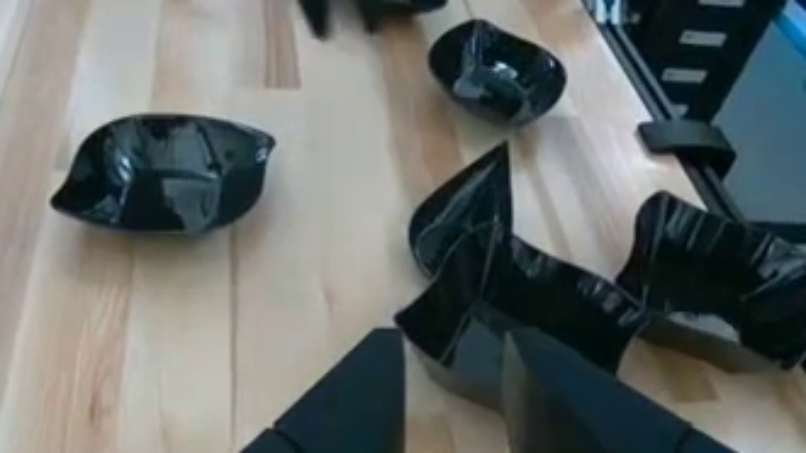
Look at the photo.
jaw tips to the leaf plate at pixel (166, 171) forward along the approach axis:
10.2 in.
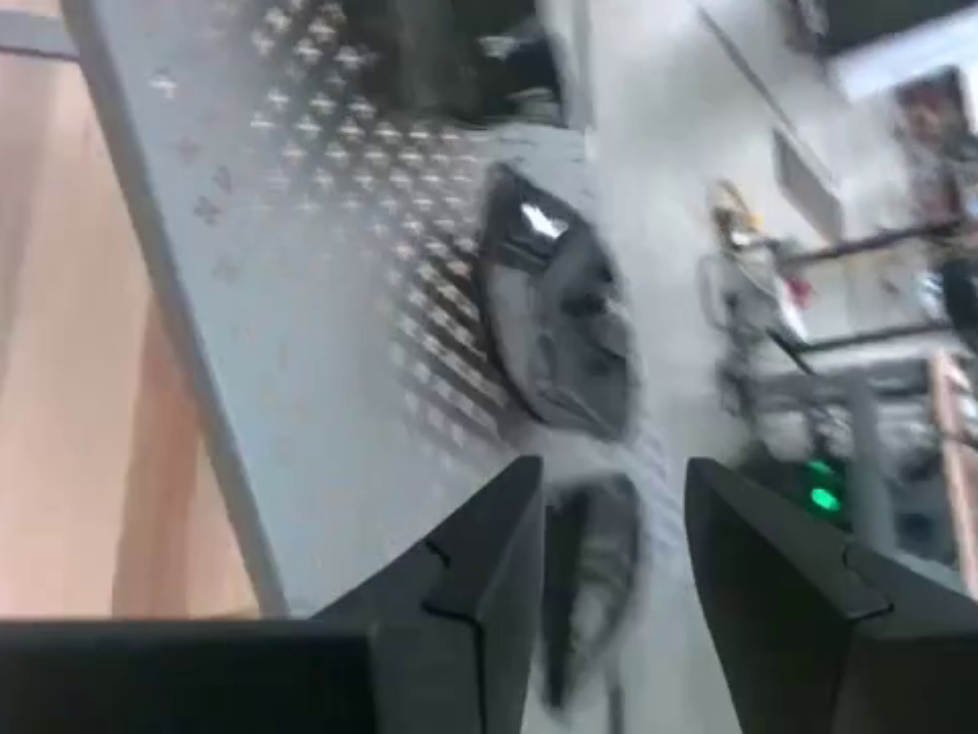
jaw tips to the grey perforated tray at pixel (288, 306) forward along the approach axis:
3.0 in.
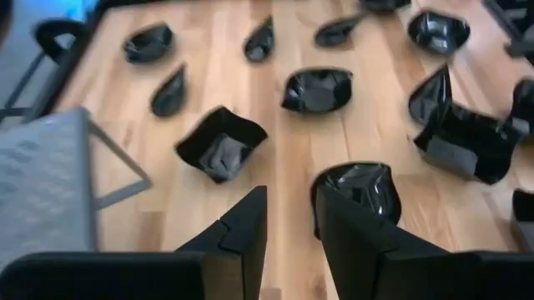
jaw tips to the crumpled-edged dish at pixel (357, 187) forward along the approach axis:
5.9 in.
